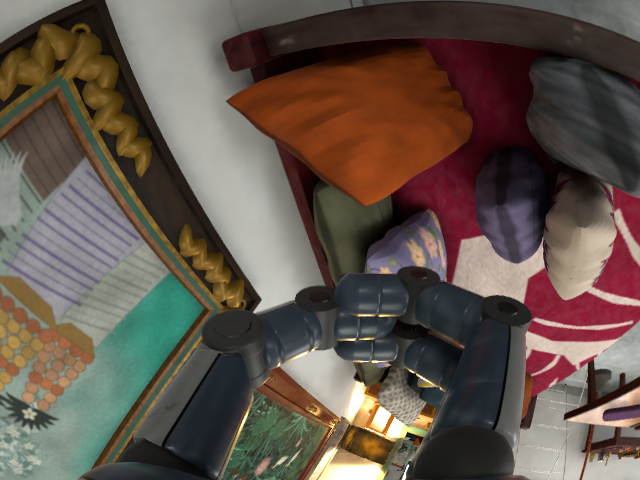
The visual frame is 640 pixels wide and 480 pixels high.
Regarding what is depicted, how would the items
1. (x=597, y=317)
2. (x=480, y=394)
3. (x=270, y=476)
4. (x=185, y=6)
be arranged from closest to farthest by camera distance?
1. (x=480, y=394)
2. (x=185, y=6)
3. (x=597, y=317)
4. (x=270, y=476)

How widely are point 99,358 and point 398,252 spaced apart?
65.0cm

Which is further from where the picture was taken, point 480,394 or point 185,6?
point 185,6

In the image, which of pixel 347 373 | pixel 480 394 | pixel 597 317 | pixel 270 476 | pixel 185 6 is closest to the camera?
pixel 480 394

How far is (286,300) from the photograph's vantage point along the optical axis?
2.855 ft

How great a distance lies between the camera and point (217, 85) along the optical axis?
46.8 cm

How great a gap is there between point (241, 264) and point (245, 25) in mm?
581

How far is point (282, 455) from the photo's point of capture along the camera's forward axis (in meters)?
1.08

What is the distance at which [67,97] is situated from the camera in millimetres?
217

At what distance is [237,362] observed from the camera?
6.5cm

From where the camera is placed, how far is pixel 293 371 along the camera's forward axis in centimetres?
102.2

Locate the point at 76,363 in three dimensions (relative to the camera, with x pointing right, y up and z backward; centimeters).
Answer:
(-41.7, -21.2, -29.7)

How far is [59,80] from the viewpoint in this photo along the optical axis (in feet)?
0.64

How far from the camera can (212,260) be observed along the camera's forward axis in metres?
0.52

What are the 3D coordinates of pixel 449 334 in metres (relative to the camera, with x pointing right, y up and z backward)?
(0.041, -0.030, -0.076)

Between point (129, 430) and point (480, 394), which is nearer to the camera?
point (480, 394)

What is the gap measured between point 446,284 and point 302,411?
1293mm

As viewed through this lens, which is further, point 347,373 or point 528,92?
point 347,373

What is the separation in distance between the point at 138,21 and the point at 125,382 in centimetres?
66.3

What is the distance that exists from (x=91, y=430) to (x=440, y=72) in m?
0.99

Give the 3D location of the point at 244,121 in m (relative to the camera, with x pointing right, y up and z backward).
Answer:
(-0.171, 0.268, -0.558)

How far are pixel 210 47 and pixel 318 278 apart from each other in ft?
2.75

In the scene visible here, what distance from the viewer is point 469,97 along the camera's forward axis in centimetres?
46.8
